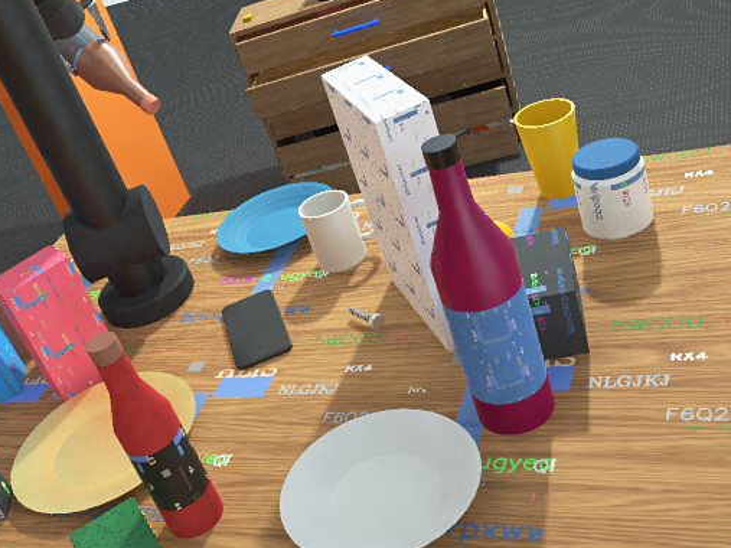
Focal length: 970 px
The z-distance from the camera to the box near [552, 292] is 984 mm.
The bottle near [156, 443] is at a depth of 893 mm.
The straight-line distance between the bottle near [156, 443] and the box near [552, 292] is 416 mm.
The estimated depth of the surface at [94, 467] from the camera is 1090 mm.
